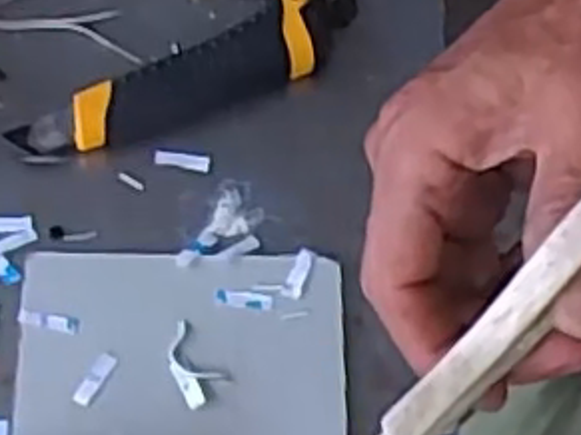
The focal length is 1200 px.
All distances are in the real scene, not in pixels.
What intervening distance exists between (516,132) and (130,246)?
0.843ft

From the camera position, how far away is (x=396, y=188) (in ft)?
1.079

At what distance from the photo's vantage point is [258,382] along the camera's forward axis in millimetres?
511

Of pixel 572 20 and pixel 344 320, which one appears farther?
pixel 344 320

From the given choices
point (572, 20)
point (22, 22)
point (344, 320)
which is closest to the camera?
point (572, 20)

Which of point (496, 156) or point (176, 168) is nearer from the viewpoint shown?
point (496, 156)

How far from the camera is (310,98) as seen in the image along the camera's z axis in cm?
59.0

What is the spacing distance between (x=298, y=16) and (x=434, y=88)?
0.274m

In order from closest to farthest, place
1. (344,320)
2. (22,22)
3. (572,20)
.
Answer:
(572,20), (344,320), (22,22)

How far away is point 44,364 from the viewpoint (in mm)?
508

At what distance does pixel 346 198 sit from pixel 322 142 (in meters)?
0.032

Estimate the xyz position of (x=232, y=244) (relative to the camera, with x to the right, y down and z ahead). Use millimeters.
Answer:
(-26, 12, 545)

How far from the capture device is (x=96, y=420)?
0.495 m

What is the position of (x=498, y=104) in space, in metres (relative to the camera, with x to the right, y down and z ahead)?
(0.056, -0.030, 0.325)

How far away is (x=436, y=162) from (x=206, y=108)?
0.265 meters

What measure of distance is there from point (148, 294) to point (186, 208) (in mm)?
49

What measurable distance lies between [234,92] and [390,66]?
0.268 ft

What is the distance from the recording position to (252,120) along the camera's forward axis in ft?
1.902

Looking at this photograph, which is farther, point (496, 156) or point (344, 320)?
point (344, 320)

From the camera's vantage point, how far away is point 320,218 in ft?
1.827

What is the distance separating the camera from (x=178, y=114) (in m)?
0.572

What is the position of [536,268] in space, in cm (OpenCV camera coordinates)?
(5.8, 1.2, 28.6)

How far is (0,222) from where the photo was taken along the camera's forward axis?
543mm
